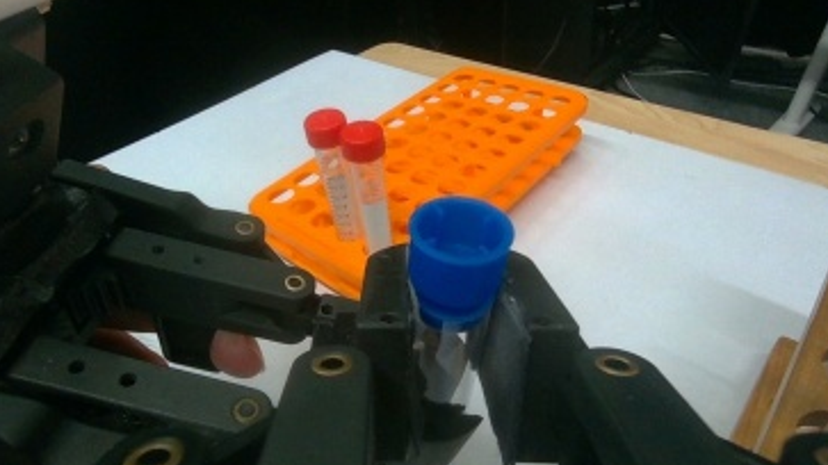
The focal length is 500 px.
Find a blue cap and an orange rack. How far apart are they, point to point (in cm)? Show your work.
Blue cap: at (461, 231), depth: about 7.4 cm
Orange rack: at (482, 131), depth: about 36.0 cm
Difference in the image plane: about 10.5 cm
Depth difference = 36.0 - 7.4 = 28.6 cm
Straight-line distance = sqrt(difference in the image plane^2 + depth difference^2) = sqrt(10.5^2 + 28.6^2) = 30.5 cm
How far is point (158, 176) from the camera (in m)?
0.462
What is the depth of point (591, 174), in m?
0.381
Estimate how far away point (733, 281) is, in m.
0.289
